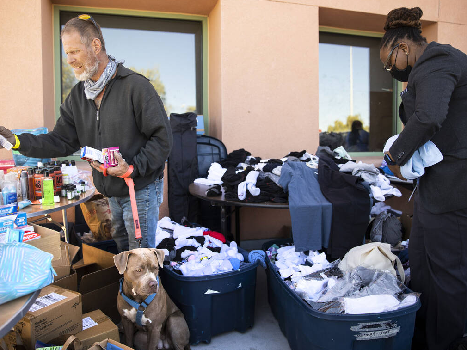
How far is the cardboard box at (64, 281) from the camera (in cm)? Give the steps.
Endpoints: (53, 283), (77, 283)
Physical size ≈ 17.8 cm
Size in the image = 77 - 53 = 24 px
Focal length ≈ 360 px
Depth = focal length * physical size / size in the image = 360 * 17.8 / 24 = 267.0 cm
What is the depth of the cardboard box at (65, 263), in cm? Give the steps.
Endpoints: (70, 243), (56, 280)
Physical size ≈ 28.1 cm
Size in the image = sqrt((70 - 56)^2 + (280 - 243)^2) = 40 px
Depth = focal length * physical size / size in the image = 360 * 28.1 / 40 = 252.9 cm
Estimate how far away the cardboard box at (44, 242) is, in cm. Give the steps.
Endpoints: (24, 243), (60, 254)
Physical size ≈ 19.0 cm
Size in the image = sqrt((60 - 24)^2 + (254 - 243)^2) = 38 px
Depth = focal length * physical size / size in the image = 360 * 19.0 / 38 = 180.0 cm
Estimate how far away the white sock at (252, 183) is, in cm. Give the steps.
Endpoints: (252, 170), (253, 195)
Physical size ≈ 23.5 cm
Size in the image = sqrt((253 - 252)^2 + (195 - 170)^2) = 25 px
Depth = focal length * physical size / size in the image = 360 * 23.5 / 25 = 338.4 cm
